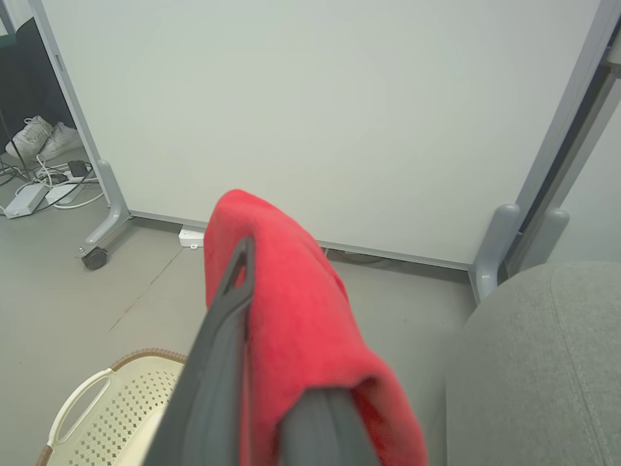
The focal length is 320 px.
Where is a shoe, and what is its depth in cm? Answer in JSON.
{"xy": [31, 138], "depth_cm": 136.8}
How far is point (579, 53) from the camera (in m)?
0.413
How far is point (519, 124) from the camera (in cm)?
49.2
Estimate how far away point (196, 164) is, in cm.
76.0
